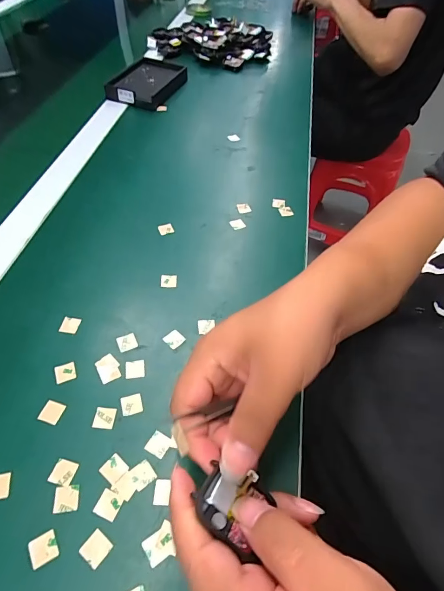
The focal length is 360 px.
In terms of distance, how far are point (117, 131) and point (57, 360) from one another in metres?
0.38

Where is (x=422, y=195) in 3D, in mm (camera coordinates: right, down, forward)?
(183, -92, 329)

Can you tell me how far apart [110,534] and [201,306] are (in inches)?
7.56

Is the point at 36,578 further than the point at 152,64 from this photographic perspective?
No

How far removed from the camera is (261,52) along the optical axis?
0.74m

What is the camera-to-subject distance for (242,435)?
0.638 feet

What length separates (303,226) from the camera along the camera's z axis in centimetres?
43.2

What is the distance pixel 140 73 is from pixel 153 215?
0.36 m

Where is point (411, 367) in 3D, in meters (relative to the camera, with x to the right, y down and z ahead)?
(0.137, 0.052, 0.260)

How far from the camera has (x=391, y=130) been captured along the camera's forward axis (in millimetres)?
1094

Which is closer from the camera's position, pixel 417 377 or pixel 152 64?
pixel 417 377

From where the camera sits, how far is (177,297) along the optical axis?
1.163 ft

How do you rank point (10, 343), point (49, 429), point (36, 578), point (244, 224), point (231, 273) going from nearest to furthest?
point (36, 578)
point (49, 429)
point (10, 343)
point (231, 273)
point (244, 224)

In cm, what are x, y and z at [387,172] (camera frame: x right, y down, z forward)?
(52.8, -39.5, 115.1)

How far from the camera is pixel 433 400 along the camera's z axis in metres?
0.23

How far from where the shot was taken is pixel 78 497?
0.798 feet

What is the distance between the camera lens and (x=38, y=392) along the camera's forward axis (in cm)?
28.6

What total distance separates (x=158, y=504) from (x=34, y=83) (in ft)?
5.26

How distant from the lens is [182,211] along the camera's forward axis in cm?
43.2

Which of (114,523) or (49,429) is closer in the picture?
(114,523)

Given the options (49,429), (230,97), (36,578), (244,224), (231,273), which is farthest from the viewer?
(230,97)

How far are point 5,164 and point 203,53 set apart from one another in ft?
1.42

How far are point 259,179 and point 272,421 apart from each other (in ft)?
1.20
